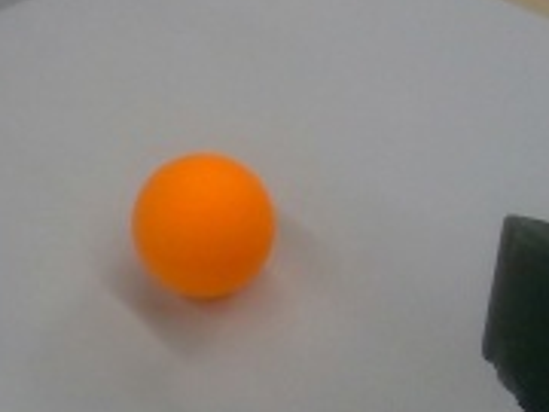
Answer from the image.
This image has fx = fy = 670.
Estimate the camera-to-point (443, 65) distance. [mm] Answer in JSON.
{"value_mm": 292}
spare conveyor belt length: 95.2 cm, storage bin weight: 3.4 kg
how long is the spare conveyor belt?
95.2 cm
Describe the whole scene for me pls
A plain orange ball sits on a pale, mostly empty surface, with soft shadows around its base. A dark piece, likely part of the gripper, comes into view at the right edge. The image is a bit blurry.
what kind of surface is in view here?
It's a plain, smooth, light grey or whitish surface.
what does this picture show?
An orange ball resting on a light surface, with a dark gripper-like part at the right edge.
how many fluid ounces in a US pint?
16 fluid ounces
